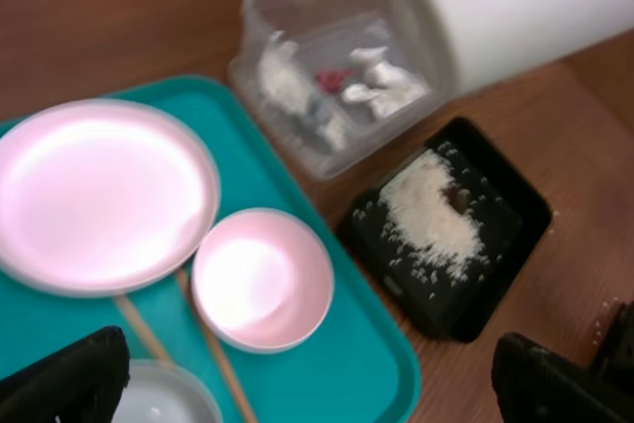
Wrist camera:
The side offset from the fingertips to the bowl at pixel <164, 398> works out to 10.5 centimeters to the left.
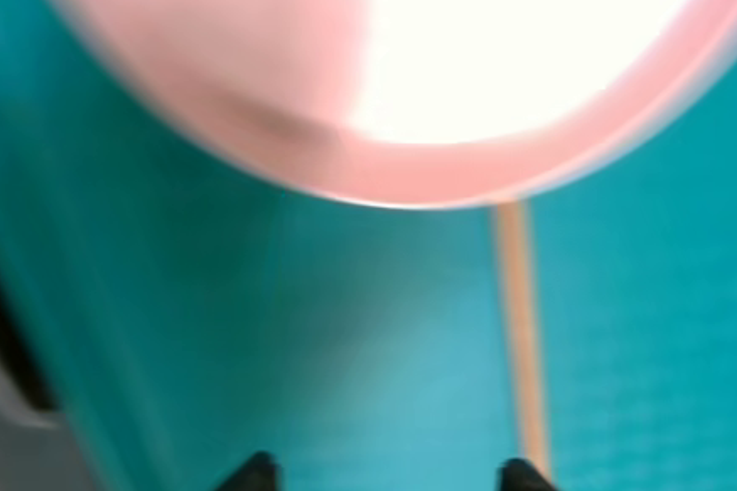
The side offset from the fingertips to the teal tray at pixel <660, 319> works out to 10.5 centimeters to the right.
